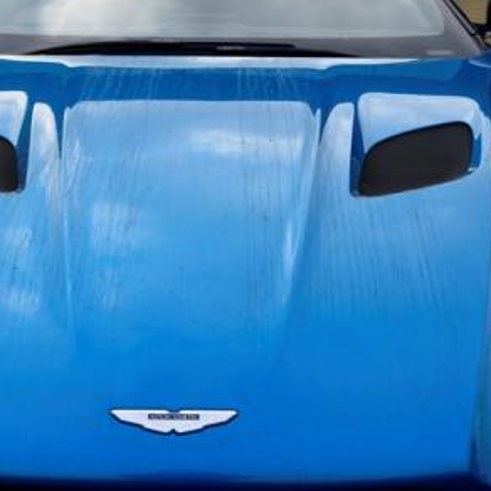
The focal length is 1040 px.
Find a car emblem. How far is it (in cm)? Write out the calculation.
Pixel: (174, 419)
Opposite edges: (113, 417), (234, 417)
Size in pixels = 234 - 113 = 121 px
Physical size ≈ 17.2 cm
Depth = focal length * physical size / size in pixels = 1040 * 17.2 / 121 = 147.8 cm
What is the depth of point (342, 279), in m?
1.617
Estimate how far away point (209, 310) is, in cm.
157.7
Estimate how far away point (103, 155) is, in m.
1.842
